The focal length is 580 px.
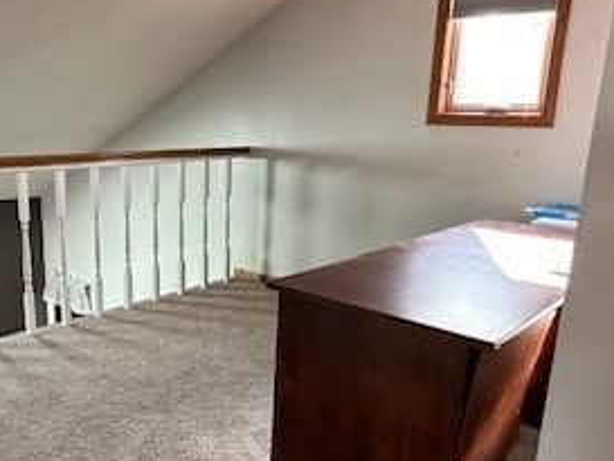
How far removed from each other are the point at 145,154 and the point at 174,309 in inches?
34.7

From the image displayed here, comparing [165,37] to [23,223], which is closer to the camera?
[23,223]

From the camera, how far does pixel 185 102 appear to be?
13.5 feet

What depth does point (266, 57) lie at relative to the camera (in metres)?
3.68

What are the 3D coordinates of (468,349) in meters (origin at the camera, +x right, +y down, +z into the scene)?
(0.30, 0.24, 1.21)

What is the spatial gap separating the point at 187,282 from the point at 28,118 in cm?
154

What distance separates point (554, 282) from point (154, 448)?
1306 millimetres

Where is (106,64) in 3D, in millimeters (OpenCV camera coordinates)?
(-1261, -1019, 3487)

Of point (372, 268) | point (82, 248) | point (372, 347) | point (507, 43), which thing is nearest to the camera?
point (372, 347)

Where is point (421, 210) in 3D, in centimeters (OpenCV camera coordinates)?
(57, -10, 327)

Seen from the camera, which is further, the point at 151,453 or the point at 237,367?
the point at 237,367

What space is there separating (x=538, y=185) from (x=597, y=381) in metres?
2.09

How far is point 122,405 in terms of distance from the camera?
209 centimetres

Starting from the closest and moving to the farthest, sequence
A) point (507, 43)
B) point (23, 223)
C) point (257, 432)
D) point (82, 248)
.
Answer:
point (257, 432) → point (23, 223) → point (507, 43) → point (82, 248)

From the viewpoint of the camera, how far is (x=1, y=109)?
3.40 m

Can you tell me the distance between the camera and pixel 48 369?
2319mm

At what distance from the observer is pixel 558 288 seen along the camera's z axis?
5.23 feet

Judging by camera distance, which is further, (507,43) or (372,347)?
(507,43)

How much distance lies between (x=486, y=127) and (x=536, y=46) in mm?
397

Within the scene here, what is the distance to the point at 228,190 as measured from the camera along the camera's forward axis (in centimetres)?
360

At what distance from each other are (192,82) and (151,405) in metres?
2.59

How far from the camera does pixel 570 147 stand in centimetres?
282

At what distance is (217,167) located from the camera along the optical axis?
3.84 meters
